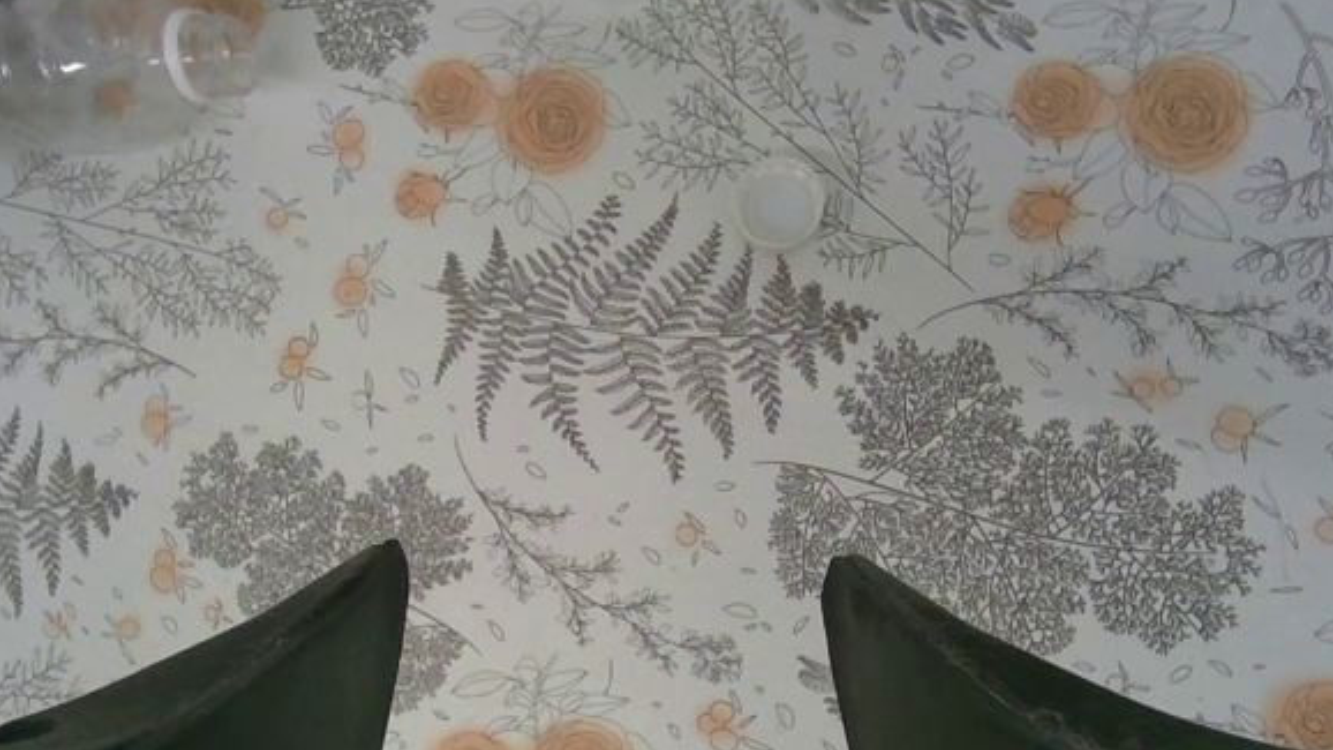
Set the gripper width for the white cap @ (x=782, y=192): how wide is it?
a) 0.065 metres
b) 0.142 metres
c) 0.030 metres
c) 0.030 metres
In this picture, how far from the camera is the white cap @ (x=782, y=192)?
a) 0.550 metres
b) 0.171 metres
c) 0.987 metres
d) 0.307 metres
d) 0.307 metres
